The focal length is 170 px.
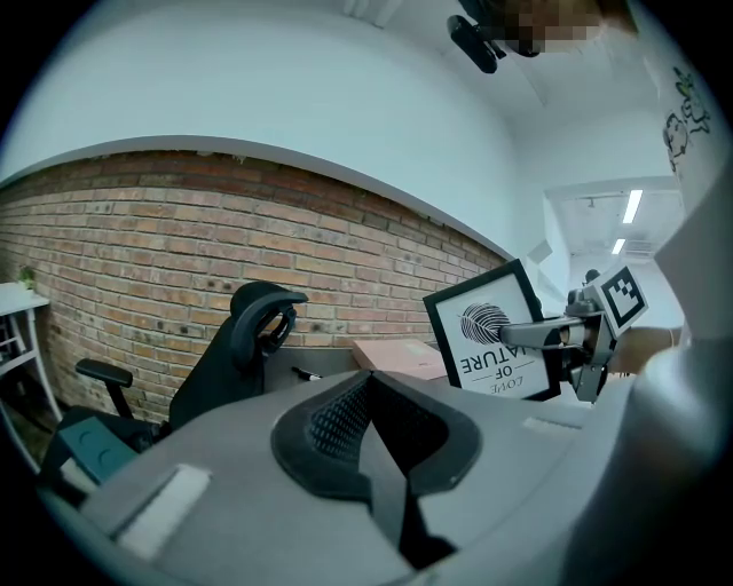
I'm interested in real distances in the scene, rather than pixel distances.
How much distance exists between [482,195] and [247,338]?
1.23 metres

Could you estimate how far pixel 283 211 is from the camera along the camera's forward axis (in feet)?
1.79

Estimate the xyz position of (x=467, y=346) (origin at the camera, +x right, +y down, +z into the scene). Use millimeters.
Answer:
(138, 79, 216)

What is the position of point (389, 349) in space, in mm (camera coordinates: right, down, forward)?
(75, 219, 609)

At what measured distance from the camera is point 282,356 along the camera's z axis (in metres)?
0.53

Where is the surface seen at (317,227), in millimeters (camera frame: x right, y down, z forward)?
(-191, -234, 607)

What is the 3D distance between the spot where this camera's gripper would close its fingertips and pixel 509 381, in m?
0.20

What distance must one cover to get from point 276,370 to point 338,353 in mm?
250

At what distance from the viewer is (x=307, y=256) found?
1.982 ft

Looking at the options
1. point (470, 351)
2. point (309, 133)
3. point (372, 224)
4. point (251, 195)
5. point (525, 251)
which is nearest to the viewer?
point (470, 351)

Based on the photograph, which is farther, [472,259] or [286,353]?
[472,259]

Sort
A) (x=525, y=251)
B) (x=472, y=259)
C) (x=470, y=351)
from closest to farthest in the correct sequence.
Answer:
(x=470, y=351) < (x=472, y=259) < (x=525, y=251)

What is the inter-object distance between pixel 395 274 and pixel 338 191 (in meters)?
0.43

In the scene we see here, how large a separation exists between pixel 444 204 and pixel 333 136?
0.54 meters

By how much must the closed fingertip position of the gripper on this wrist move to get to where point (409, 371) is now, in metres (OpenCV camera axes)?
(0.112, 0.191, 0.372)

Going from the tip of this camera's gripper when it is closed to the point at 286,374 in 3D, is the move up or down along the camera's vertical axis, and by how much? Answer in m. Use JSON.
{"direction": "down", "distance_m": 0.189}

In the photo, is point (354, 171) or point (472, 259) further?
point (472, 259)

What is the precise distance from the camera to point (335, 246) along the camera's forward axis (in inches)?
25.36

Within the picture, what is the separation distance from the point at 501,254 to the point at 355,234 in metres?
1.15

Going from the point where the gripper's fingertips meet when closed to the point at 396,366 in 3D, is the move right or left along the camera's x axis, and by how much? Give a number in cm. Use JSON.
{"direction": "right", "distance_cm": 7.3}

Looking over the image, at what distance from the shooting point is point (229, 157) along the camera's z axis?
423mm

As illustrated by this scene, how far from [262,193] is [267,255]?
0.22 metres

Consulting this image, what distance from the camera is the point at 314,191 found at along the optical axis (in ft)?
1.91

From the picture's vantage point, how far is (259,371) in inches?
9.29

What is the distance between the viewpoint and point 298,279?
598 millimetres

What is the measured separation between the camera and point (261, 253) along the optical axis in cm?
53.2

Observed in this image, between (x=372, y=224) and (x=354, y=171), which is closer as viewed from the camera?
(x=354, y=171)
